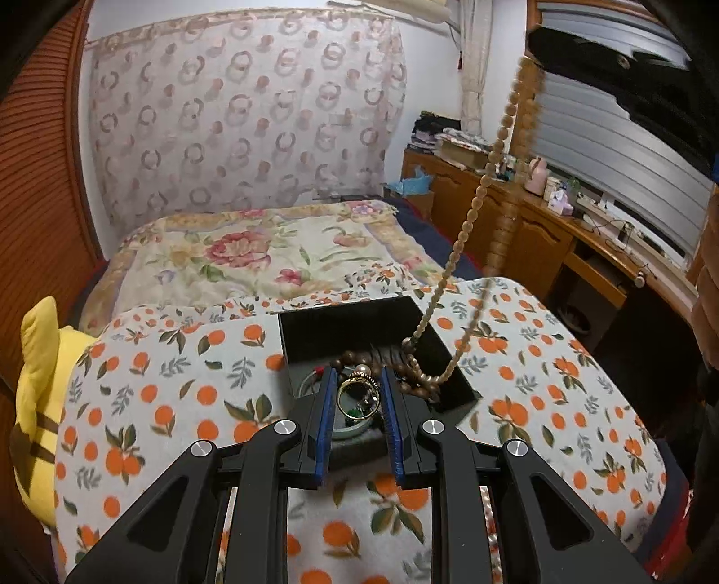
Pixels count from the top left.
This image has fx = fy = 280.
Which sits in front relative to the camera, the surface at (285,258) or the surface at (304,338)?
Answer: Going with the surface at (304,338).
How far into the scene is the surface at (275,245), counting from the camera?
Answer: It's 100.5 centimetres away.
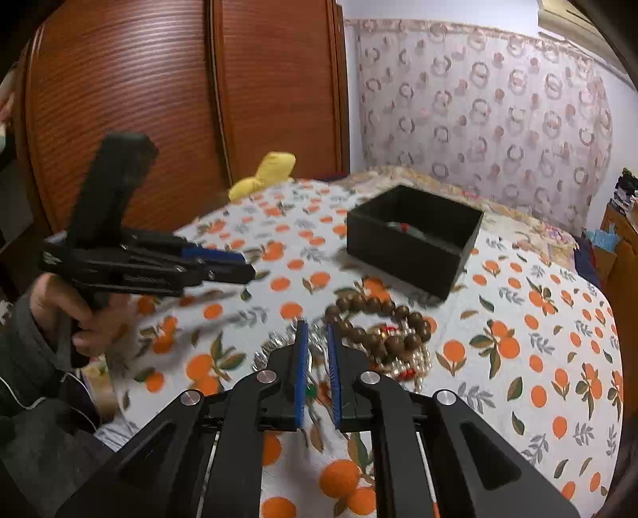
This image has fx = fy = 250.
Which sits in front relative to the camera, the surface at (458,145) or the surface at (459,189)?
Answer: Going with the surface at (459,189).
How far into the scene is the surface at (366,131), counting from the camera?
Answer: It's 204.3 centimetres away.
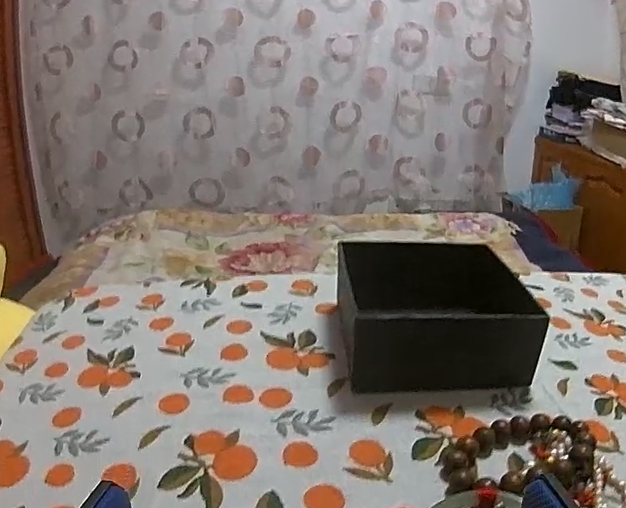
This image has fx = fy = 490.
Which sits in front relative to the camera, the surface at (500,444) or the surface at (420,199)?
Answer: Going with the surface at (500,444).
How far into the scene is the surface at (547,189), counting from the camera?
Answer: It's 187.8 centimetres away.
